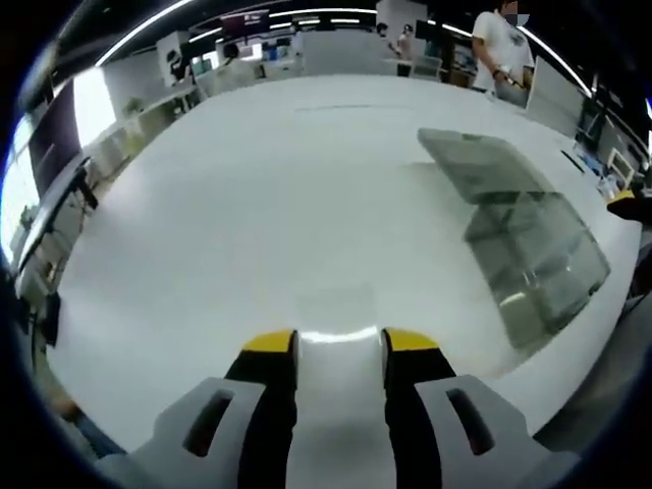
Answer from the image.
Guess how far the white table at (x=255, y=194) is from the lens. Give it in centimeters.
21.6

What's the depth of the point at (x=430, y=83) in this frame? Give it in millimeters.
781

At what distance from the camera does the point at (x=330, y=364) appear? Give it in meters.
0.112

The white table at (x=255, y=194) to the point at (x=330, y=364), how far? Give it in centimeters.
17.9

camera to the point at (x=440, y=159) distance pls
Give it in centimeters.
18.1

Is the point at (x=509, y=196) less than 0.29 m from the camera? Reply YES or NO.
YES

